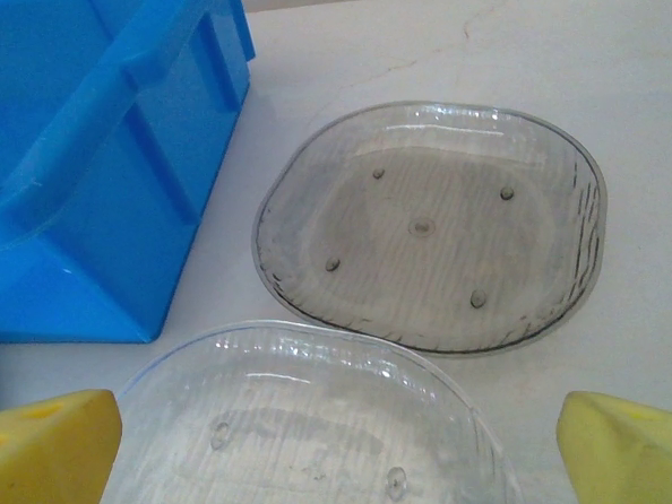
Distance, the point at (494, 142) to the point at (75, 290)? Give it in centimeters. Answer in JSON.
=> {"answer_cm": 21.2}
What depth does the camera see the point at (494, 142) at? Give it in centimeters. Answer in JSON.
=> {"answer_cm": 24.2}
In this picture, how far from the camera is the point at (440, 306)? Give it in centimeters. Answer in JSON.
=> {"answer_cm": 18.4}
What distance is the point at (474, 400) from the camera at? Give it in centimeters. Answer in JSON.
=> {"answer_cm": 15.8}
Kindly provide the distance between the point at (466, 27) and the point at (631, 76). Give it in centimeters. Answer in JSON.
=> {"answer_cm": 11.9}
